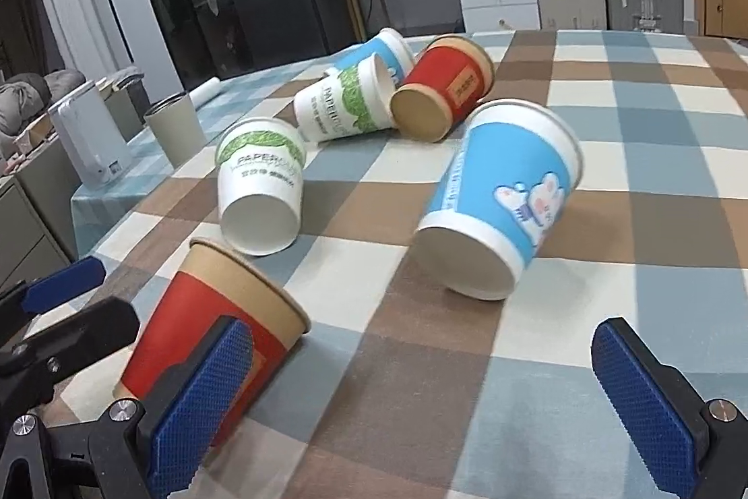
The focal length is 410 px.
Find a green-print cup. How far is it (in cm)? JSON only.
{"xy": [348, 102], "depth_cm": 34.3}
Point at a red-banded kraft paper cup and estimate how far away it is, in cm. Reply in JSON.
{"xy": [453, 75], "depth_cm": 32.5}
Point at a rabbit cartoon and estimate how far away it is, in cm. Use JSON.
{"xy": [536, 212], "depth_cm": 18.3}
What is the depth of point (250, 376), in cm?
15.8
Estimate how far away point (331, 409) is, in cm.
16.7
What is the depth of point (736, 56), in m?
0.40
